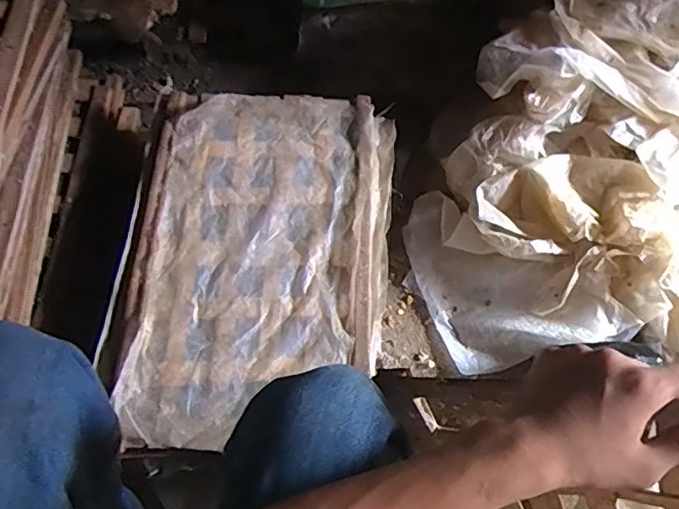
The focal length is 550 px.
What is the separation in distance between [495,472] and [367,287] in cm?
49.2

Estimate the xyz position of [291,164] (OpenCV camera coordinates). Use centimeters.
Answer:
(-7.5, -14.3, 88.0)

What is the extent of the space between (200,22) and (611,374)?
1.076 metres

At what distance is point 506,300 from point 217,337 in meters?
0.493

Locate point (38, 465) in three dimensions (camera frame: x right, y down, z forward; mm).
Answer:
(-204, 143, 388)

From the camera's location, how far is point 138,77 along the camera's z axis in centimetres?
123.1

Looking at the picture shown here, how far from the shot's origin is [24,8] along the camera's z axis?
2.566 feet

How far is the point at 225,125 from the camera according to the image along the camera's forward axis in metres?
0.908

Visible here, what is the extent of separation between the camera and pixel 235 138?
0.899 meters

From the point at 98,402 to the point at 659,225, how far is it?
2.560ft

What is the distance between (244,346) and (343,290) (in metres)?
0.157

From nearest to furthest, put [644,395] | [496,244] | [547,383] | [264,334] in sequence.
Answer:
1. [644,395]
2. [547,383]
3. [264,334]
4. [496,244]

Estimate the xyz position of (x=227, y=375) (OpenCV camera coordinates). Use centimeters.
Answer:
(-14.8, 16.0, 74.0)

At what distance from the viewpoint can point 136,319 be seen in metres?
0.768

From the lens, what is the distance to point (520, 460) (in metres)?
0.310

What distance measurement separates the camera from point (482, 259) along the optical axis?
3.128 ft

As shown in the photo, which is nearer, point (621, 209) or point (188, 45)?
point (621, 209)

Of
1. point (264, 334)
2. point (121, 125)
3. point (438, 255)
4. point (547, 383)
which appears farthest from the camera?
point (121, 125)

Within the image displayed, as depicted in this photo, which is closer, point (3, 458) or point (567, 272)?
point (3, 458)

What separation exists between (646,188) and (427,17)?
0.509 metres

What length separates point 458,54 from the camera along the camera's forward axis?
102.8cm

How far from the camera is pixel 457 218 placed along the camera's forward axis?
0.965 m

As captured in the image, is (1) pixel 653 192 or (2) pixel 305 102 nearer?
(1) pixel 653 192
